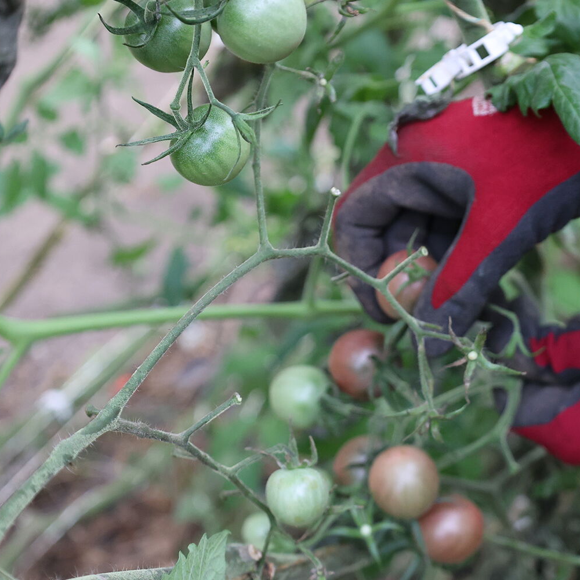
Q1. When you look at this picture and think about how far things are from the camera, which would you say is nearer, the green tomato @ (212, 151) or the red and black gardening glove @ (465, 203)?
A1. the green tomato

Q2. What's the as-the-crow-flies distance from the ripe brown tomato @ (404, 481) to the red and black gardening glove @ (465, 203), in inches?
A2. 5.5 inches

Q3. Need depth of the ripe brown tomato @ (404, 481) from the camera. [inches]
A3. 17.1 inches

